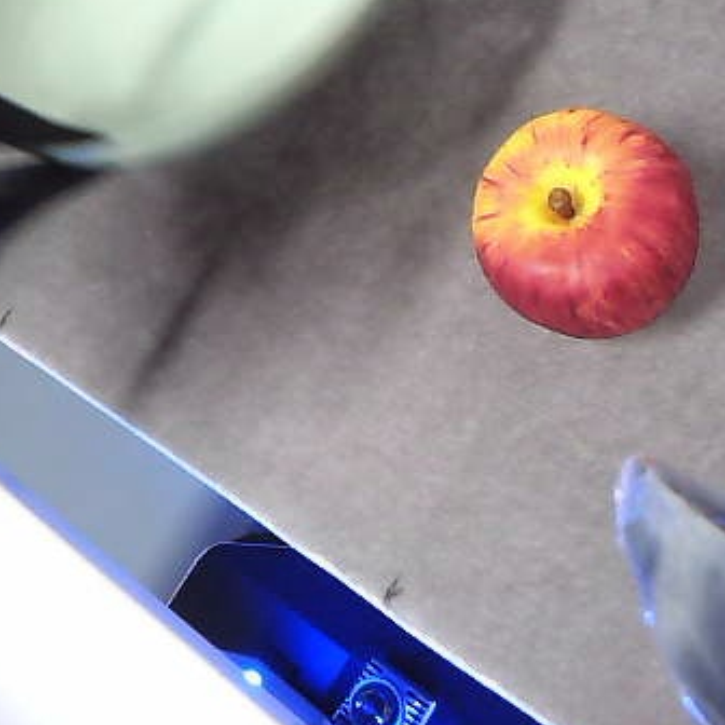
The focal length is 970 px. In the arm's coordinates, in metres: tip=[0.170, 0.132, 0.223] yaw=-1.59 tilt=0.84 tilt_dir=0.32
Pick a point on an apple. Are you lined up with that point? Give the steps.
Apple: at (585, 221)
Where the gripper would land, going straight down: (517, 626)
Gap right in the picture ≈ 0.039 m
Gap up in the picture ≈ 0.111 m
Picture right, in the arm's axes = (cos(yaw), sin(yaw)) = (cos(-1.59), sin(-1.59)) = (-0.019, -1.000)
Picture up, in the arm's axes = (-sin(yaw), cos(yaw)) = (1.000, -0.019)
Move = gap right * picture right + gap up * picture up = 0.039 * (-0.019, -1.000) + 0.111 * (1.000, -0.019) = (0.110, -0.041) m
Target = tip + move = (0.170, 0.132) + (0.110, -0.041) = (0.280, 0.091) m
Length of the move = sqrt(0.110^2 + (-0.041)^2) = 0.117 m
Lined up (within 0.02 m)? 0.117 >= 0.02, so no
